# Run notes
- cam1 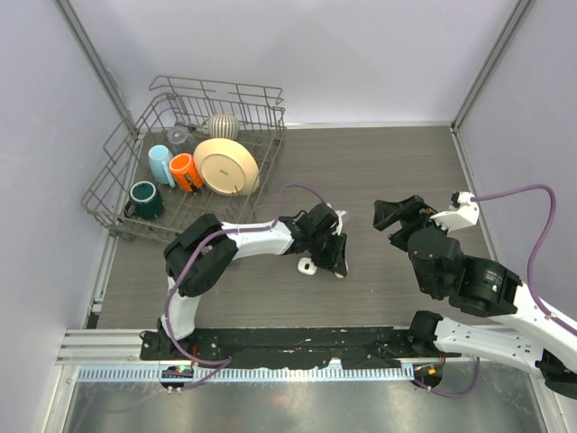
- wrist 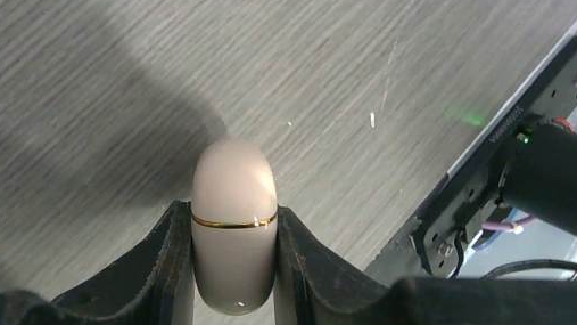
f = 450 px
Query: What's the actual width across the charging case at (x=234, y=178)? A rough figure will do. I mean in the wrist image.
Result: 2 cm
